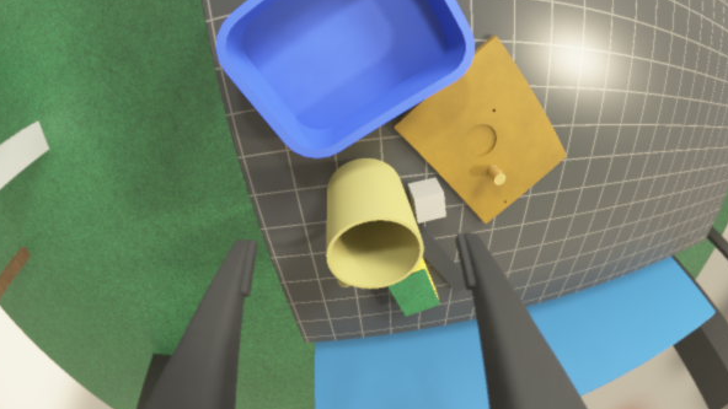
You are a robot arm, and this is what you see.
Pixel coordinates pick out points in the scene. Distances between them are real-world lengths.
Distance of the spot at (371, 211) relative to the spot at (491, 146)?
7 inches
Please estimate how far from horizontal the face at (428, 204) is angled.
0 degrees
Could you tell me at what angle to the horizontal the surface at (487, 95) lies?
0 degrees
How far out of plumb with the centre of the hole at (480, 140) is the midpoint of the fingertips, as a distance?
7 inches
